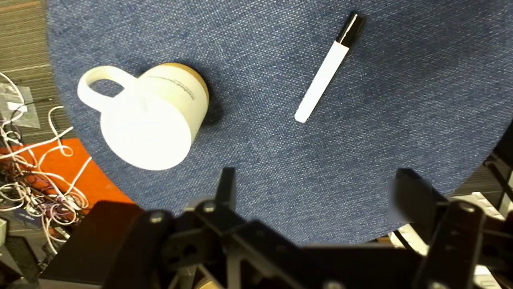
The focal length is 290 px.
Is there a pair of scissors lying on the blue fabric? No, there is not.
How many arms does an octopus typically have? An octopus typically has eight arms.
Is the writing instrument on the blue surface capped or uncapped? It is capped.
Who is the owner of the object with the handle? The photo does not show who owns it, so this cannot be determined.
width of the cup near (148, 116), in centimeters? About 10.5 centimeters.
